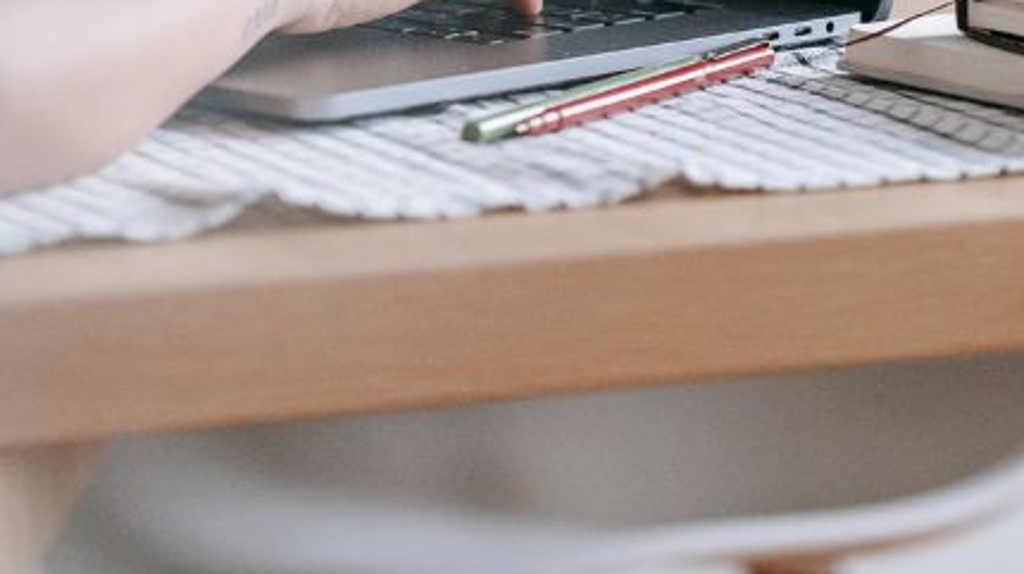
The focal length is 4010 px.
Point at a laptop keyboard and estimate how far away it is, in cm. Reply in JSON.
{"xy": [513, 27], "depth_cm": 117.2}
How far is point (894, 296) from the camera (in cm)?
99.4
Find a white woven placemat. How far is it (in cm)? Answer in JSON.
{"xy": [358, 158], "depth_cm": 103.2}
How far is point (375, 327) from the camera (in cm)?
94.4
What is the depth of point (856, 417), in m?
1.55
